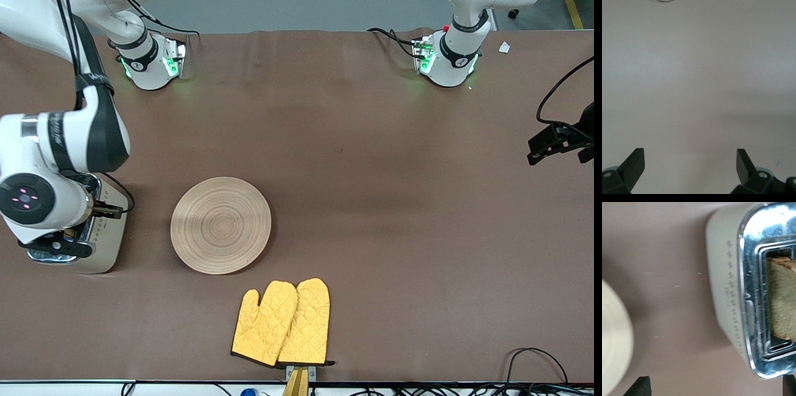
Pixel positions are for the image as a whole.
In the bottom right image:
fingertip-to-chrome-topped toaster at pixel (726, 283) lateral offset: right 4 millimeters
the chrome-topped toaster at pixel (726, 283) distance along gripper axis: 159 millimeters
